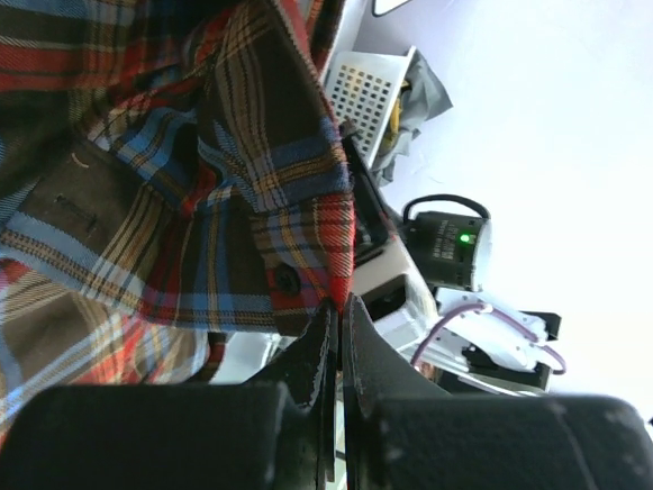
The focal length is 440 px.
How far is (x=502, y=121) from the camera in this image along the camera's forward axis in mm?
798

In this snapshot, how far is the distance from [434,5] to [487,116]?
217mm

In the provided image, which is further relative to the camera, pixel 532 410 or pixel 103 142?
pixel 103 142

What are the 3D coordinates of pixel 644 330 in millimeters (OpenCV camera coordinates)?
(576, 156, 766)

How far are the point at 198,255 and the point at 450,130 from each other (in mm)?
738

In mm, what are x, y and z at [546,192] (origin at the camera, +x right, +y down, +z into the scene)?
(404, -96, 788)

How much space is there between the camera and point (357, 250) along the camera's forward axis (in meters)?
0.259

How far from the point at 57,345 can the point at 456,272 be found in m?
0.247

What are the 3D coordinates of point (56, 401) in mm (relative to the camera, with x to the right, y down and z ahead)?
(-20, 12, 34)

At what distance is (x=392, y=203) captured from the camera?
92.0 centimetres

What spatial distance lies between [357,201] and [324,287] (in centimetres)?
13.1

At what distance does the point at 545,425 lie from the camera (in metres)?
0.031

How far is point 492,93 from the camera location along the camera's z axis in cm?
79.5

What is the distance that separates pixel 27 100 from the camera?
0.532 feet

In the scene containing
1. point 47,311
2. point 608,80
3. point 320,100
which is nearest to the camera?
point 320,100

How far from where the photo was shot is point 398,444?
1.24 inches

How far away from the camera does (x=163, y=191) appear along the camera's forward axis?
221mm

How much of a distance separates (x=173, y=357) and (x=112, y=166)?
21.4 cm

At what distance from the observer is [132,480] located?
30mm

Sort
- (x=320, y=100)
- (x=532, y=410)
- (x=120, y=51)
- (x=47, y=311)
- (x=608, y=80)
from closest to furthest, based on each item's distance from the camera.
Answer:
(x=532, y=410) → (x=320, y=100) → (x=120, y=51) → (x=47, y=311) → (x=608, y=80)

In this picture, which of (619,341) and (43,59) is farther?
(619,341)

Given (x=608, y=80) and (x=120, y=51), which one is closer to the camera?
(x=120, y=51)
